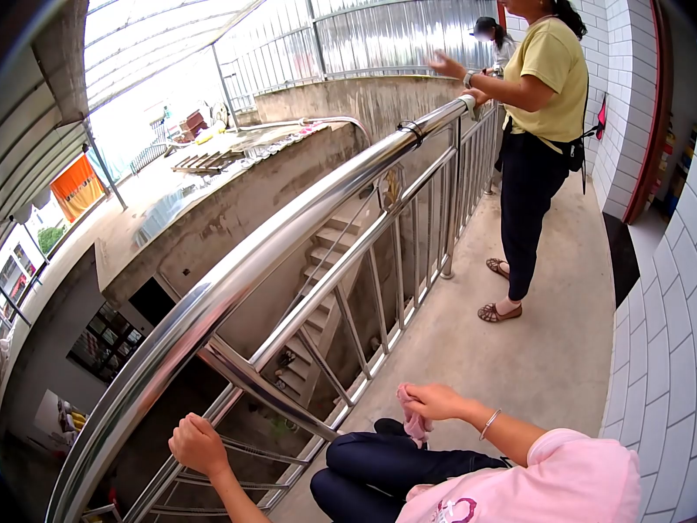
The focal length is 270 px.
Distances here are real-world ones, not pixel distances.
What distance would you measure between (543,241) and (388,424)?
1.48m

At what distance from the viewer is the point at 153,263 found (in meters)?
2.15

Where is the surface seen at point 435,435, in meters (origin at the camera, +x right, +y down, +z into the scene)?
(0.337, 0.685, 0.860)

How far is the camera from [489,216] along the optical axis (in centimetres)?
180.6

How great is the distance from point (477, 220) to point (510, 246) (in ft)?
3.06

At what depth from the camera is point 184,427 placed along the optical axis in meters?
0.31

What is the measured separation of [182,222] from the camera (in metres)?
2.39

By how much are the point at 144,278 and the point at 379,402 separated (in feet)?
8.36

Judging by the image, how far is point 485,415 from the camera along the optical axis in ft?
1.16

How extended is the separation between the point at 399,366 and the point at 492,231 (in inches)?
46.36

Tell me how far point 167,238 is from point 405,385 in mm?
2664

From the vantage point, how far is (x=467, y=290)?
4.382ft

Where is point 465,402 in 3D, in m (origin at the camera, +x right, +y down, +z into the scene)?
(0.204, 0.244, 0.390)

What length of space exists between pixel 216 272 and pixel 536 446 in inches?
18.65

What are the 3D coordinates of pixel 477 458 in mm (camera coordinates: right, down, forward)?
(295, 452, 441)

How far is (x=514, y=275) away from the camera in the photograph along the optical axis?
1.03 metres

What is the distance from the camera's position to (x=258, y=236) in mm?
355

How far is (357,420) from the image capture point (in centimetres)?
96.7
